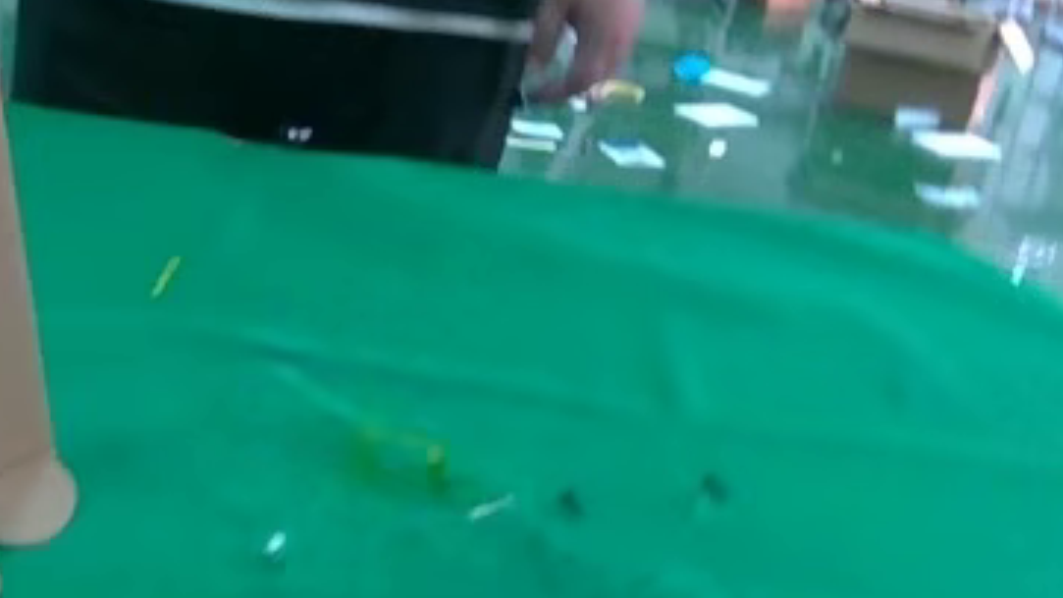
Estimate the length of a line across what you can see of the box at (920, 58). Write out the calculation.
Physical size: about 49.7 cm
Opposite edges: (847, 42), (997, 76)
Size in the image = sqrt((997 - 847)^2 + (76 - 42)^2) = 154 px
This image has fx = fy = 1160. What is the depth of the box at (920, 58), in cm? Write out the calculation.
Depth = focal length * physical size / size in the image = 1160 * 49.7 / 154 = 374.4 cm
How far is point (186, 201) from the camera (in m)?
0.72
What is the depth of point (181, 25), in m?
0.88
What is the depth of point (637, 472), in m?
0.49
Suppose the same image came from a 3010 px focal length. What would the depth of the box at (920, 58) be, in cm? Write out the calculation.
Depth = focal length * physical size / size in the image = 3010 * 49.7 / 154 = 971.4 cm
